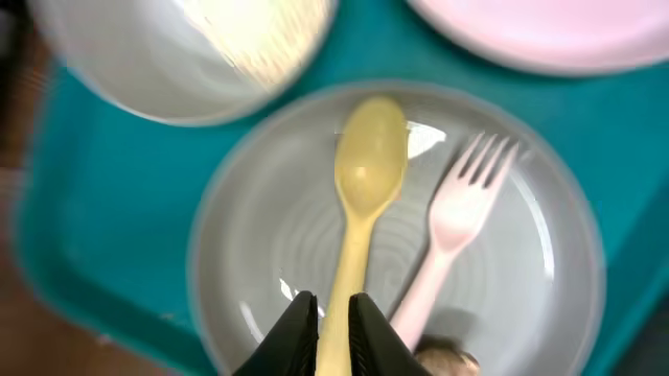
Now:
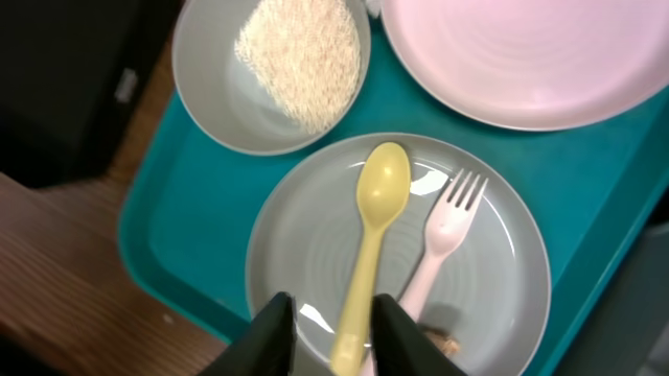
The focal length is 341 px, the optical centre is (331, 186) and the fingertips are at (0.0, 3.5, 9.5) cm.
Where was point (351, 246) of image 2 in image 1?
[331, 242]
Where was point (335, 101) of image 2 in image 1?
[298, 43]
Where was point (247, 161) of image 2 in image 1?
[179, 134]
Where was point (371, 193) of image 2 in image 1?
[355, 170]
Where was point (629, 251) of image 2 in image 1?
out of view
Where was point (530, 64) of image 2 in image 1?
out of view
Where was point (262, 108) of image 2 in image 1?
[198, 57]
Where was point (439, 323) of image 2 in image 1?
[447, 333]
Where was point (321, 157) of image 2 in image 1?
[281, 124]
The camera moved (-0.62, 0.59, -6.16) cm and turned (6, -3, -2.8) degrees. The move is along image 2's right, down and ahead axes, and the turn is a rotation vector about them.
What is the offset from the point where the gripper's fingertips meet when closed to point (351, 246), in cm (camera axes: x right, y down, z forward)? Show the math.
Same point in image 1: (331, 242)
Lens distortion: small
Corrected for the turn = (331, 242) rotated by (-6, 3, 2.8) degrees = (345, 280)
Disparity in y = 280 − 246 = 34 px
Pixels from centre = 280 − 186 = 94 px
Depth = (focal length × move down − pixels from centre × move ahead) ÷ disparity = (341 × 0.59 − 94 × (-6.16)) ÷ 34 = (201.19 − (-579.04)) ÷ 34 = 780.23 ÷ 34 = 22.9 cm
Right of the camera = (x − centre x) × depth ÷ focal length = (351 − 331) × 22.9 ÷ 341 = 1.3 cm
Down from the camera = (y − centre y) × depth ÷ focal length = (246 − 186) × 22.9 ÷ 341 = 4.0 cm
Offset = (right, down, depth) − fingertips = (1.3, 4.0, 22.9) − (0.0, 3.5, 9.5) = (1.3, 0.5, 13.4) cm
Between the fingers? no
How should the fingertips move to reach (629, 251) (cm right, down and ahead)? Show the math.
Same point in image 1: out of view, so can't triangulate
Depth by eye ≈ 19.1 cm
Right of the camera ≈ 17.0 cm
Down from the camera ≈ 3.7 cm
Offset = (right, down, depth) − fingertips = (17.0, 3.7, 19.1) − (0.0, 3.5, 9.5) = (17.0, 0.2, 9.6) cm
Between the fingers? no
